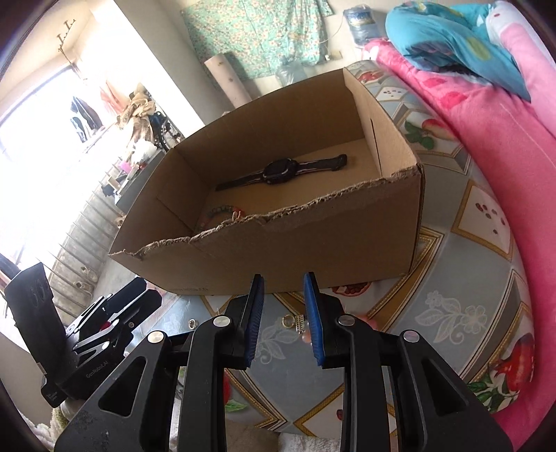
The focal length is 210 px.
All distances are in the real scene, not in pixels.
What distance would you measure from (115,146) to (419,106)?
9.612 feet

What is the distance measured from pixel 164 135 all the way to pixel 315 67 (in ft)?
5.333

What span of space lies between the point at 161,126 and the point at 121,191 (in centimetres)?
90.0

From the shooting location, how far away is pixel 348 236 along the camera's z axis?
0.378 feet

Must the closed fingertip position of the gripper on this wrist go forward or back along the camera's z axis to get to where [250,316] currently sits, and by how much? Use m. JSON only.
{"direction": "back", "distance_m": 0.046}

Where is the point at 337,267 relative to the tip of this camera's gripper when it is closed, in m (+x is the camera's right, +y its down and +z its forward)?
(0.037, -0.009, 0.018)

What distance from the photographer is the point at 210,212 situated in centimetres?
32.7

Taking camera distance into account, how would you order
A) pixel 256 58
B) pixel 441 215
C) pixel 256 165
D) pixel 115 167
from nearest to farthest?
1. pixel 441 215
2. pixel 256 165
3. pixel 256 58
4. pixel 115 167

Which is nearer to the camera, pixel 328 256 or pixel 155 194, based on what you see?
pixel 328 256

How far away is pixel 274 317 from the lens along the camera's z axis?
0.625ft

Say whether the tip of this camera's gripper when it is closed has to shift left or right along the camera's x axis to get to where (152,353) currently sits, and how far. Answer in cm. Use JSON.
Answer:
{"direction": "left", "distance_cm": 4.7}

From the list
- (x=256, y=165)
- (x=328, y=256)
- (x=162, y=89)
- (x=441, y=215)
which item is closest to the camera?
(x=328, y=256)

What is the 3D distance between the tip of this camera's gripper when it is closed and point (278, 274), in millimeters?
33

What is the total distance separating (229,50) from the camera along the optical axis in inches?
57.49

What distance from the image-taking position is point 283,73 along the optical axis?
1.532m

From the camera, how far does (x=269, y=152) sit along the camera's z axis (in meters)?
0.318

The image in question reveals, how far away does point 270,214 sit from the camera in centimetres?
10.5

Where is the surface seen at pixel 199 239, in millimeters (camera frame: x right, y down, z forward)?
(-52, 7, 125)

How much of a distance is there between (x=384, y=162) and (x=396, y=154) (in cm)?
5.9

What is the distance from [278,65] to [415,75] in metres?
1.802

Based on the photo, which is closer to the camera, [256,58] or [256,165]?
[256,165]

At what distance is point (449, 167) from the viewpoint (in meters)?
0.170

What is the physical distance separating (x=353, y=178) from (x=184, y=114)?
1868mm

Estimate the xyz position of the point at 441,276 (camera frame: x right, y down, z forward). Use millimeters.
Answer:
(126, 39, 135)

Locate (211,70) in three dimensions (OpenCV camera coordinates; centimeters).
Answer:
(-66.2, -144.8, 148.1)

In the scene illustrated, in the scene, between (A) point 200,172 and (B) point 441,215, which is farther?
(A) point 200,172

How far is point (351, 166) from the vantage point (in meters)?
0.257
